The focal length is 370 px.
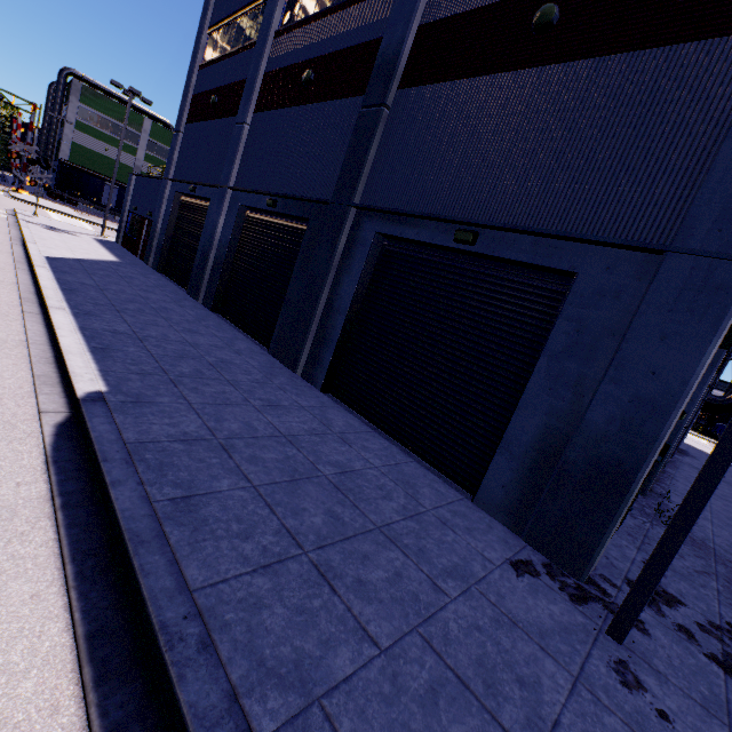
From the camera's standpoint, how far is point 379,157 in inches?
374

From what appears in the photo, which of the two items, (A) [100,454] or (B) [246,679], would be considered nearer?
(B) [246,679]

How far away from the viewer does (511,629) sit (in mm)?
4066

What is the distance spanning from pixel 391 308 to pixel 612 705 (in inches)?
297

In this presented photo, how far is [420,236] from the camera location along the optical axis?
8.35 meters

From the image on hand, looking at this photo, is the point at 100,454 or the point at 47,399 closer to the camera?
the point at 100,454

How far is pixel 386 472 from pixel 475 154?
6.68m

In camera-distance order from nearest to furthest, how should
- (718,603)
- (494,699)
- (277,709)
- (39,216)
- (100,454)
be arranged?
(277,709) → (494,699) → (100,454) → (718,603) → (39,216)

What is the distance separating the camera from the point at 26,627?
2.73m

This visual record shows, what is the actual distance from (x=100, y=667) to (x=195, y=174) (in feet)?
67.1

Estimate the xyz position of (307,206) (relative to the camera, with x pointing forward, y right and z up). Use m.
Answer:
(11.45, -1.84, 4.99)

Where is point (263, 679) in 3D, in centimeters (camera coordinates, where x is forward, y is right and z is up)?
(271, -76, -232)

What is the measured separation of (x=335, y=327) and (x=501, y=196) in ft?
16.5

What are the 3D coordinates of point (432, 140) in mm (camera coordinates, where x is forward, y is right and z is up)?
(8383, 1532, 5174)

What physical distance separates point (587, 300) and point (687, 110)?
115 inches

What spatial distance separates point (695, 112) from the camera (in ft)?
17.2

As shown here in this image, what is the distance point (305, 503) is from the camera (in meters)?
4.93

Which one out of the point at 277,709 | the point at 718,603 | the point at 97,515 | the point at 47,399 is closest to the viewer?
the point at 277,709

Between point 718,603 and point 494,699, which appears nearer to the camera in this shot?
point 494,699

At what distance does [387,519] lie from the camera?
17.2 feet

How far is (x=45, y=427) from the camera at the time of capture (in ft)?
15.9

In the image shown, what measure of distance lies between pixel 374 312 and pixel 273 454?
4.92 metres

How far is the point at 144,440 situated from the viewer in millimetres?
4992
